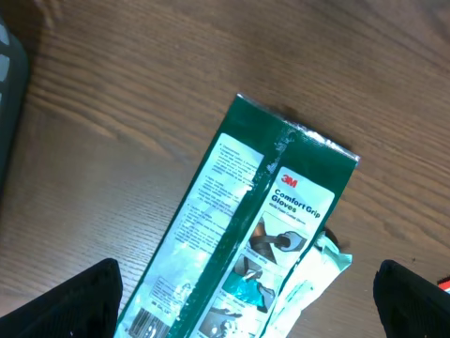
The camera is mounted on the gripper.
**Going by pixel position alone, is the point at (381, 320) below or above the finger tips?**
below

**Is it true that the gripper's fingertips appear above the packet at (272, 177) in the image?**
no

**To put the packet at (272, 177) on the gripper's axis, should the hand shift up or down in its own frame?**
down

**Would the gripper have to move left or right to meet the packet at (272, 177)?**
right

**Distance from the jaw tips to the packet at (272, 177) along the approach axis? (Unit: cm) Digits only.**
19.4

